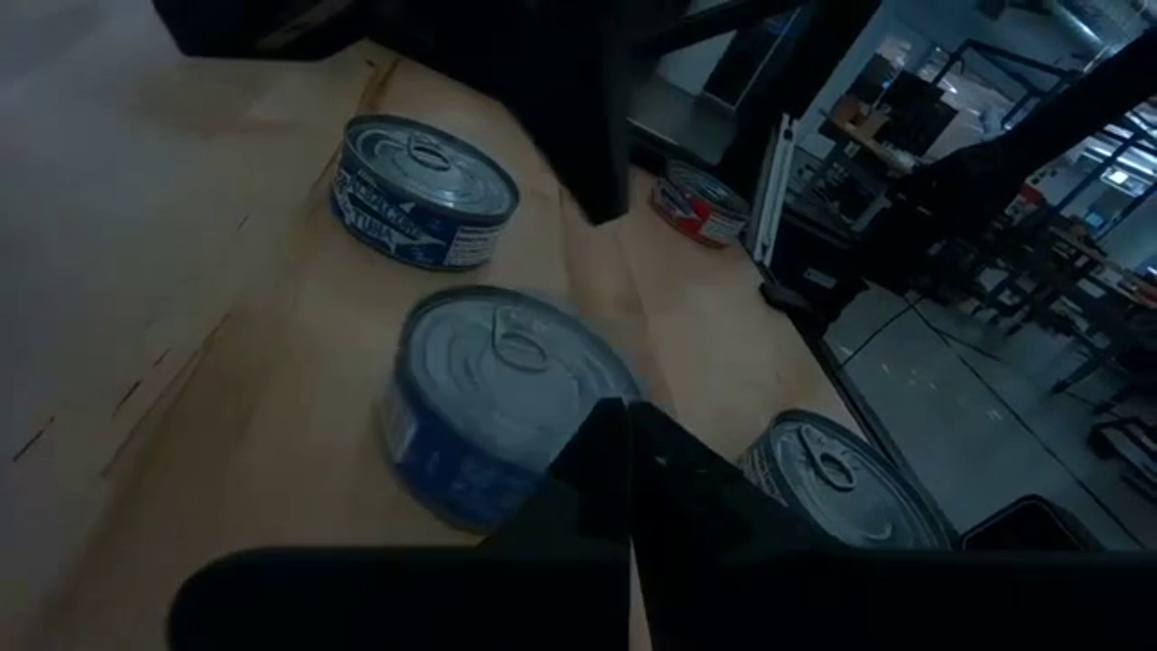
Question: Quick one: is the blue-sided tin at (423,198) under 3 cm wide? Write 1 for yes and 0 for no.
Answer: 0

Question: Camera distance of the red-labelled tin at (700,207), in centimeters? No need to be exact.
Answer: ~47 cm.

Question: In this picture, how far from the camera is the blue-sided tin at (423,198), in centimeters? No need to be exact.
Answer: ~25 cm.

